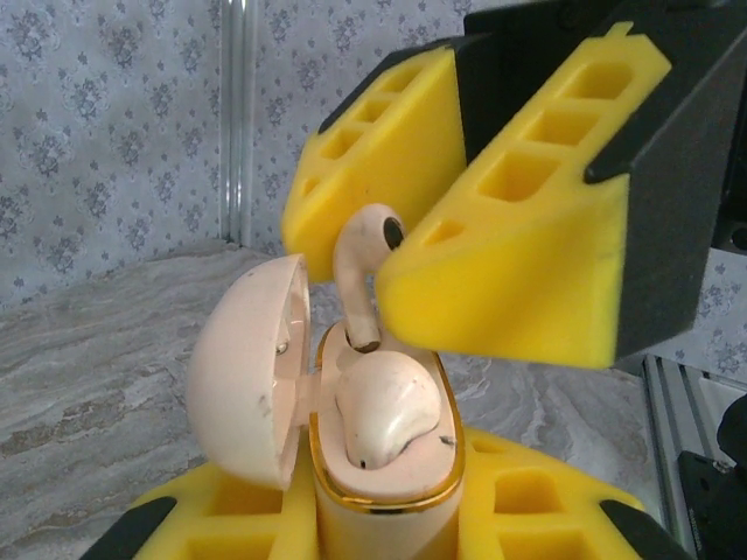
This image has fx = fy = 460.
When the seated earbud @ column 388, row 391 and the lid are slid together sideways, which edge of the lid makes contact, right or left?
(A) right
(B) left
(A)
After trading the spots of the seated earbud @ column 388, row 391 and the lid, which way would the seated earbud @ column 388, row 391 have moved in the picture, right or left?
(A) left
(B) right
(A)
